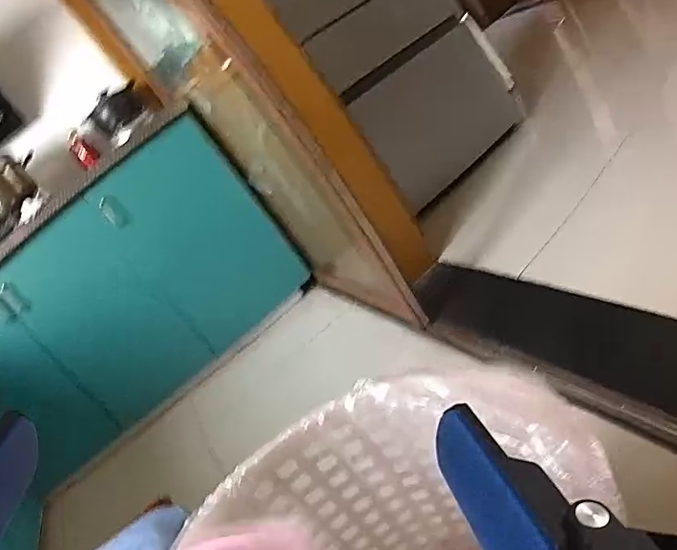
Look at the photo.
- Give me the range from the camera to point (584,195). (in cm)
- 125.4 centimeters
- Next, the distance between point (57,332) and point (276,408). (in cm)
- 74.2 centimeters
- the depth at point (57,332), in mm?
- 1387 millimeters
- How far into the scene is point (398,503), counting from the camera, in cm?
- 37.7 centimeters
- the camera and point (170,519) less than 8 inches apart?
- no
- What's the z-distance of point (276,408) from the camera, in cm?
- 130.1 centimeters
